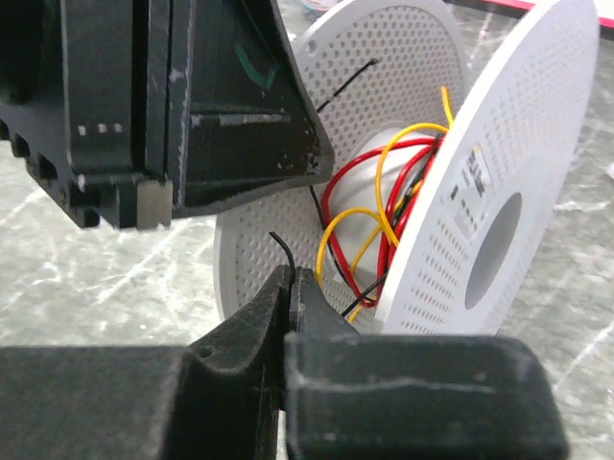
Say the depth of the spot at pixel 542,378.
3.3 centimeters

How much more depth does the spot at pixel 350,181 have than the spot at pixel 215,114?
5.6 centimeters

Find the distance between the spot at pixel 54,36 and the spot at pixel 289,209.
10.3 centimeters

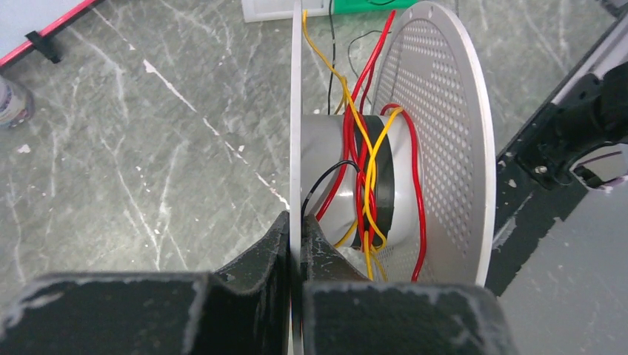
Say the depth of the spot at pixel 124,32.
42.4 centimeters

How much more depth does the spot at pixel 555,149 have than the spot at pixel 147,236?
6.5 centimeters

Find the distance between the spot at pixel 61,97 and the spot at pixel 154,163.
14.5 centimeters

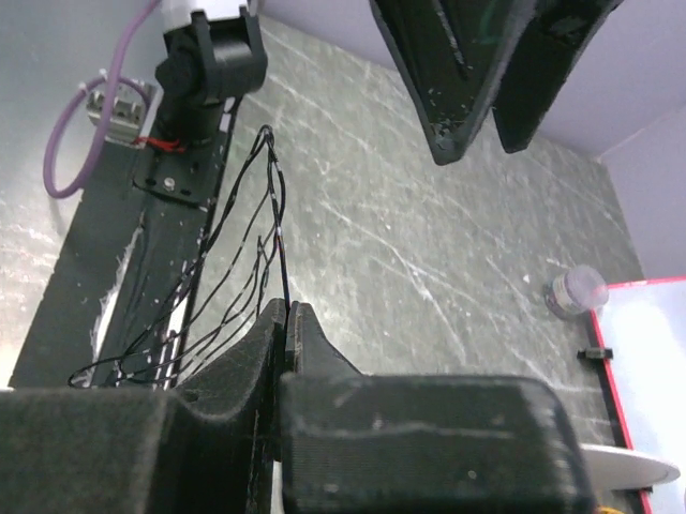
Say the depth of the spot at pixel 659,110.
85.6 centimeters

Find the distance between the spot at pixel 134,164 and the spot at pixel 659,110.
88.3 centimeters

